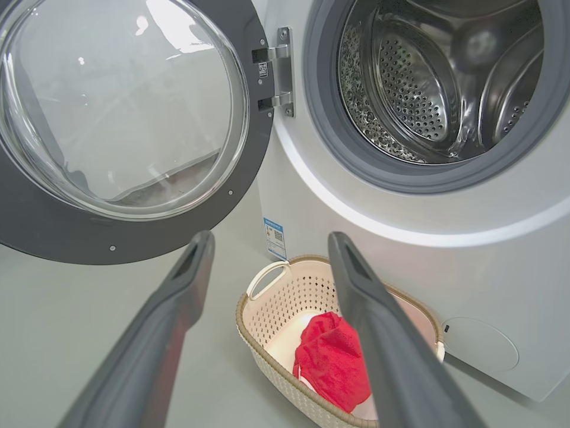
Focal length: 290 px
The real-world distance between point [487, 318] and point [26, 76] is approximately 61.5 centimeters.
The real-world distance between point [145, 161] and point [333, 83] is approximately 31.8 centimeters.
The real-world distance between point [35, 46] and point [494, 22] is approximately 70.3 centimeters.
